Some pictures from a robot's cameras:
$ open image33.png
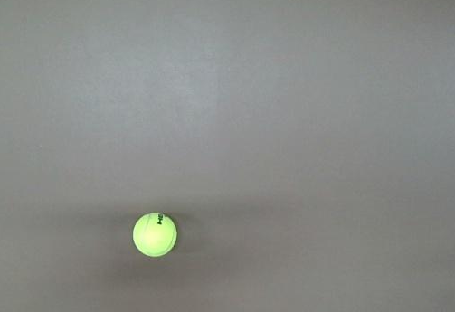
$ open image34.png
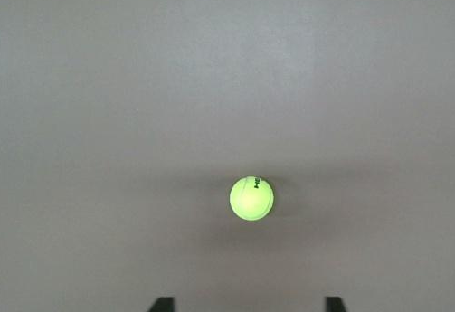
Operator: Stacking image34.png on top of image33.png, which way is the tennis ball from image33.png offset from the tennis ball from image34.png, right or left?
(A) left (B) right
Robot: (A)
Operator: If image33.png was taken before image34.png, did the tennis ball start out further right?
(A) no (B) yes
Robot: (A)
